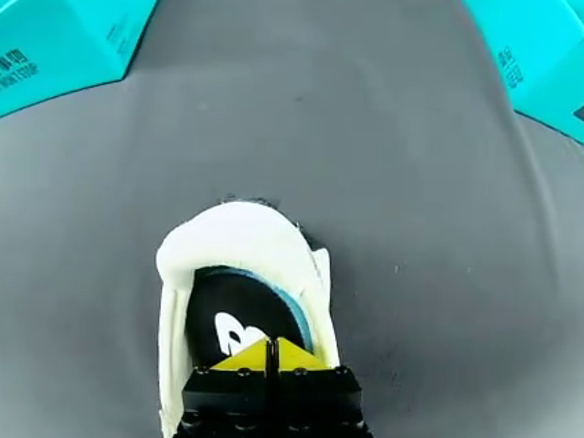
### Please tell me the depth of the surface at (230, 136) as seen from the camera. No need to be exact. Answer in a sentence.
The surface at (230, 136) is at a depth of 8 in.

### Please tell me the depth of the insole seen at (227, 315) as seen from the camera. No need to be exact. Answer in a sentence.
The insole seen at (227, 315) is at a depth of 5 in.

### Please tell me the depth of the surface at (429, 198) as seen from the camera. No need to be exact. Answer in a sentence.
The surface at (429, 198) is at a depth of 8 in.

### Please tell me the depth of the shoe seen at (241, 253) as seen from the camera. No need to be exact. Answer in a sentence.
The shoe seen at (241, 253) is at a depth of 4 in.

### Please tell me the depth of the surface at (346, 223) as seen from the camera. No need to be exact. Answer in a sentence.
The surface at (346, 223) is at a depth of 8 in.

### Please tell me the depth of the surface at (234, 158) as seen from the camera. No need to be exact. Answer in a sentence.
The surface at (234, 158) is at a depth of 8 in.

